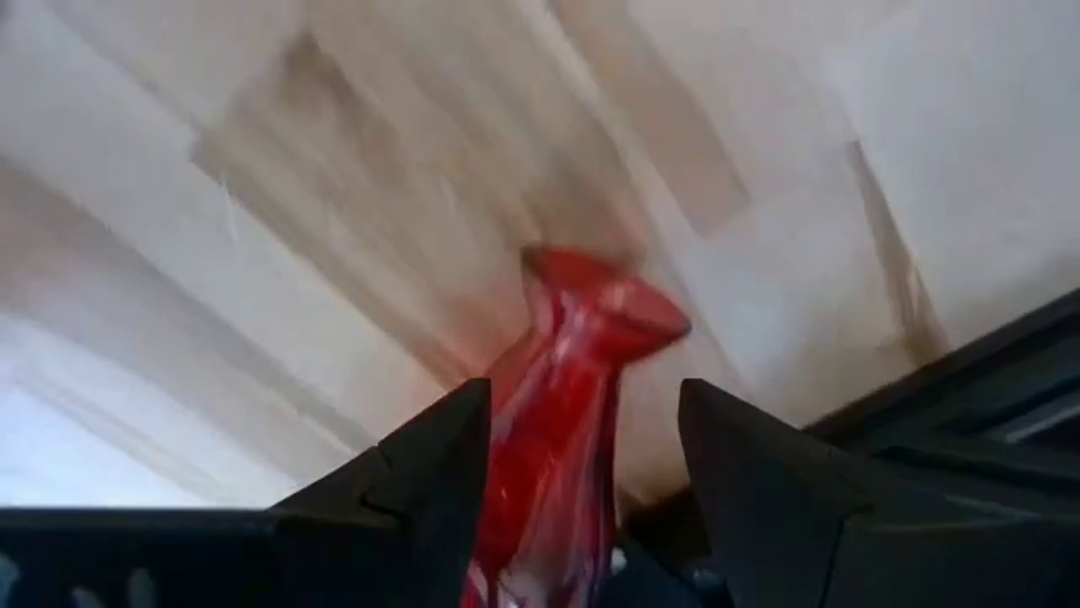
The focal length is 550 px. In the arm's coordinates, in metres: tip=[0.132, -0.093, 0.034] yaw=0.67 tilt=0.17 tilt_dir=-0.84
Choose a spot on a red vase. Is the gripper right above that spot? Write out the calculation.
Red vase: at (604, 320)
Going straight down, the gripper lands at: (582, 322)
Error right in the image ≈ 0.006 m
Error up in the image ≈ 0.001 m
Image right, in the arm's axes = (cos(yaw), sin(yaw)) = (cos(0.67), sin(0.67)) = (0.784, 0.621)
Image up, in the arm's axes = (-sin(yaw), cos(yaw)) = (-0.621, 0.784)
Move = error right × image right + error up × image up = 0.006 × (0.784, 0.621) + 0.001 × (-0.621, 0.784) = (0.004, 0.005) m
Goal = tip + move = (0.132, -0.093) + (0.004, 0.005) = (0.136, -0.088) m
Distance to move = √(0.004² + 0.005²) = 0.006 m
Lined up (within 0.02 m)? 0.006 < 0.02, so yes
